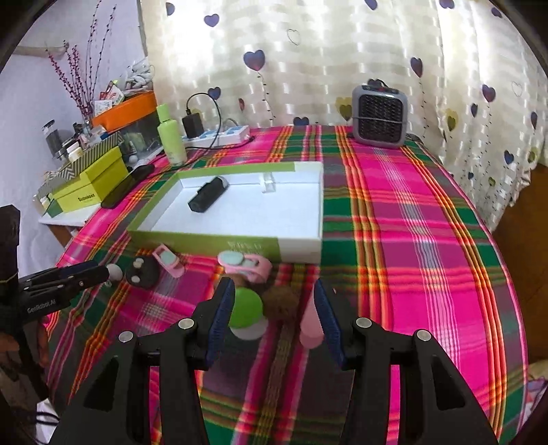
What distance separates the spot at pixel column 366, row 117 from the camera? About 349 mm
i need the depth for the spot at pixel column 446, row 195 About 244 mm
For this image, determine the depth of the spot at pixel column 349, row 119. About 519 mm
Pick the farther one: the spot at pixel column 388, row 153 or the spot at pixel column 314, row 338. The spot at pixel column 388, row 153
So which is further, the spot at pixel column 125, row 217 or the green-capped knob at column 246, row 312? The spot at pixel column 125, row 217
